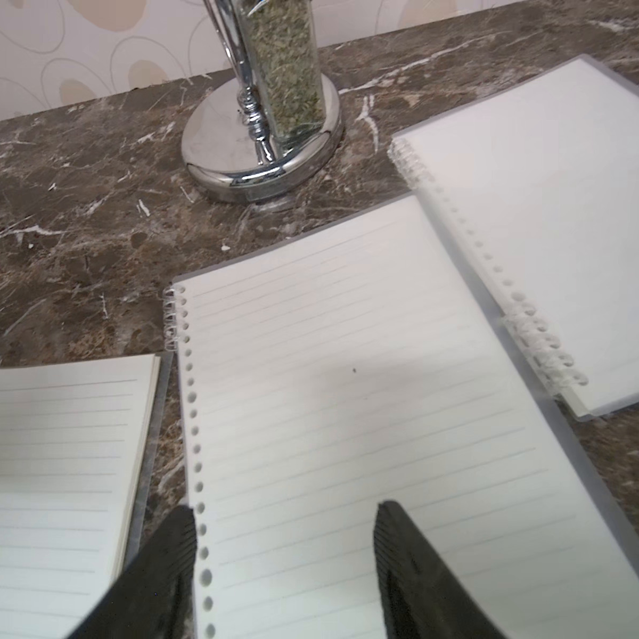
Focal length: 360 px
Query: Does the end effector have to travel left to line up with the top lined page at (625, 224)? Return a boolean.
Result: False
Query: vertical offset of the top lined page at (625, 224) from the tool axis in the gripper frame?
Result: The TCP, moving up or down in the end effector's frame to center on the top lined page at (625, 224), needs to go 42 millimetres up.
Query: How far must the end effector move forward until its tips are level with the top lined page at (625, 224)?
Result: Along where the gripper points, the separation between its tips and the top lined page at (625, 224) is 137 millimetres.
